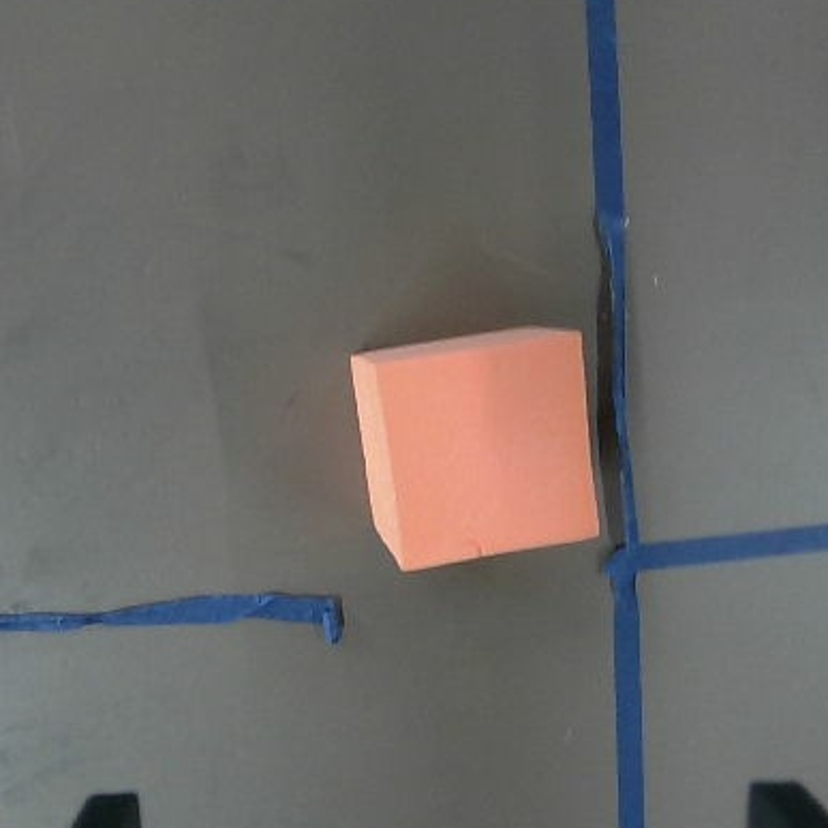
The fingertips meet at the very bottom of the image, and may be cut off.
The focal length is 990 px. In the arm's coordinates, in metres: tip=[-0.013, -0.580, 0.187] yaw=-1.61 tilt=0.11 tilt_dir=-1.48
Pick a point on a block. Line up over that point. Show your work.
Block: pixel (476, 433)
Where the gripper would land: (343, 572)
Gap right in the picture ~ 0.034 m
Gap up in the picture ~ 0.051 m
Picture right, in the arm's axes = (cos(yaw), sin(yaw)) = (cos(-1.61), sin(-1.61)) = (-0.039, -0.999)
Picture up, in the arm's axes = (-sin(yaw), cos(yaw)) = (0.999, -0.039)
Move = gap right * picture right + gap up * picture up = 0.034 * (-0.039, -0.999) + 0.051 * (0.999, -0.039) = (0.050, -0.036) m
Goal = tip + move = (-0.013, -0.580) + (0.050, -0.036) = (0.037, -0.616) m
Distance to move = sqrt(0.050**2 + (-0.036)**2) = 0.062 m
Lined up already (within 0.02 m)? 0.062 >= 0.02, so no
